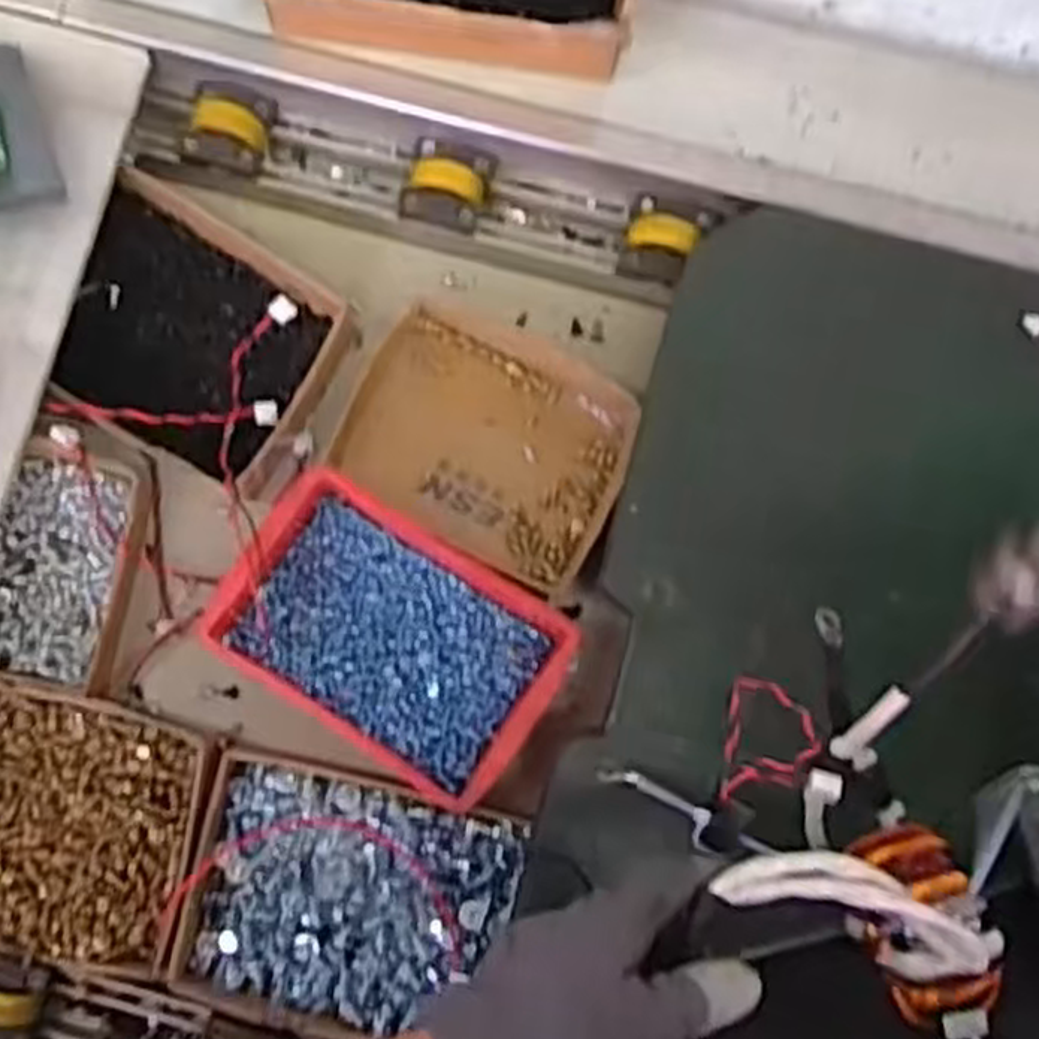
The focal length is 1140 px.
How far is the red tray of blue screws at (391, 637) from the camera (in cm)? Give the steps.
Edges: (255, 534), (534, 730)
Actual size ≈ 21.6 cm
Size in the image = √((534 − 255)² + (730 − 534)²) = 341 px
Depth = focal length × actual size ÷ size in the image = 1140 × 21.6 ÷ 341 = 72.2 cm
